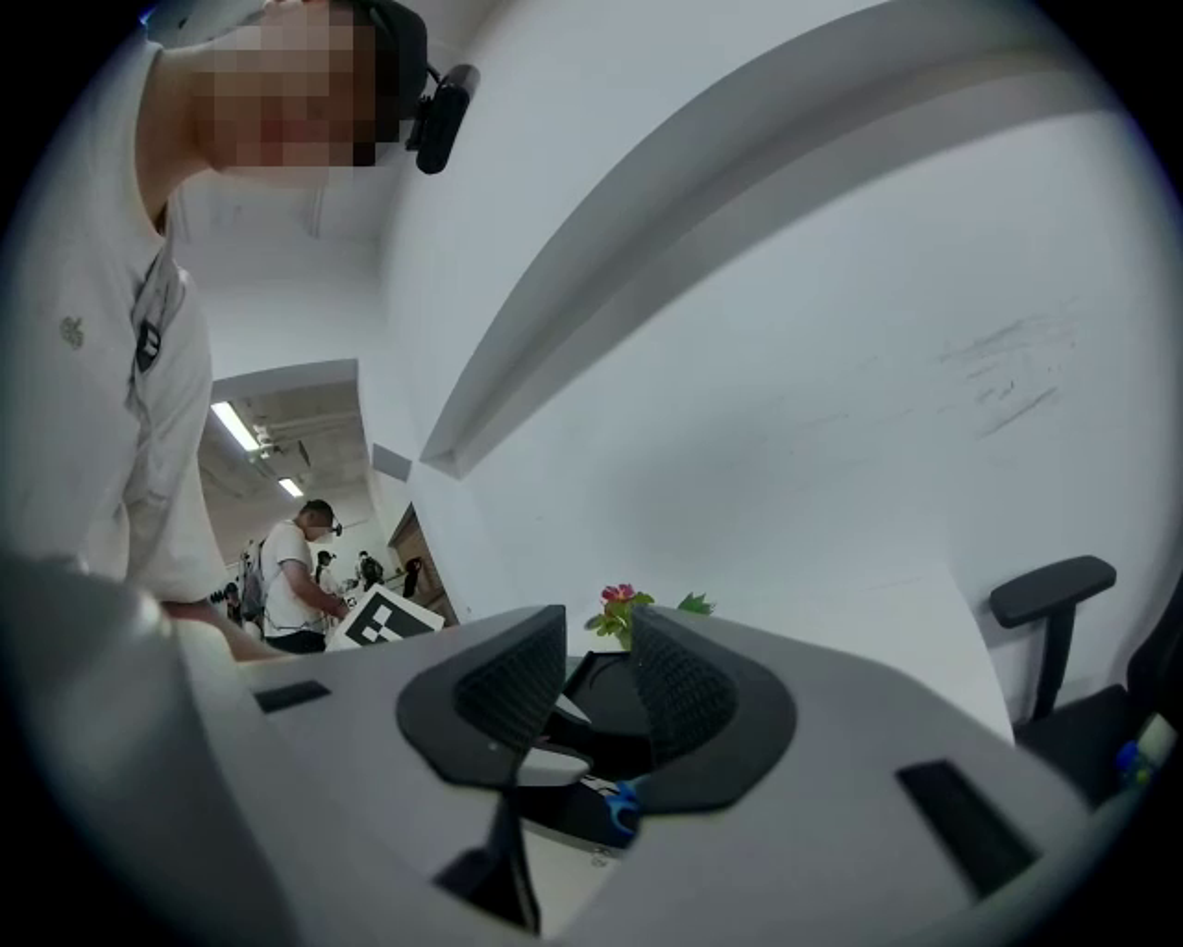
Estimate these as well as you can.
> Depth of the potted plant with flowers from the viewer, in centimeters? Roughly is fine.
43 cm
